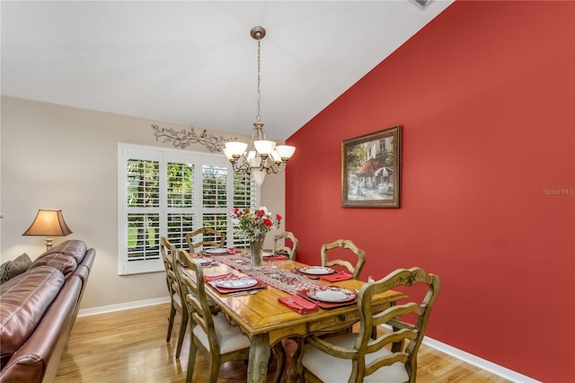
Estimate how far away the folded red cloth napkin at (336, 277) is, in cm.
227.5
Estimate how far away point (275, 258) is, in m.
3.021
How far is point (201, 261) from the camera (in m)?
2.752
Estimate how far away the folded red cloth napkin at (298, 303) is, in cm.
161.7
